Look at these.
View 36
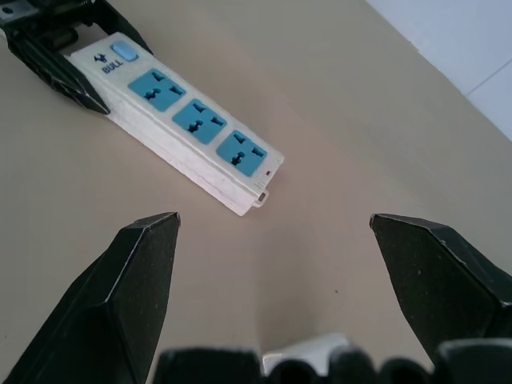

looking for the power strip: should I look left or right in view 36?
left
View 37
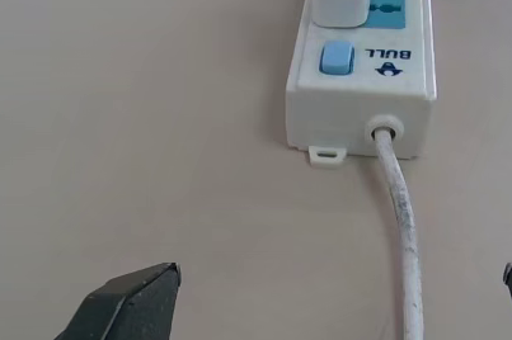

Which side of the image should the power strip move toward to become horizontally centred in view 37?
left
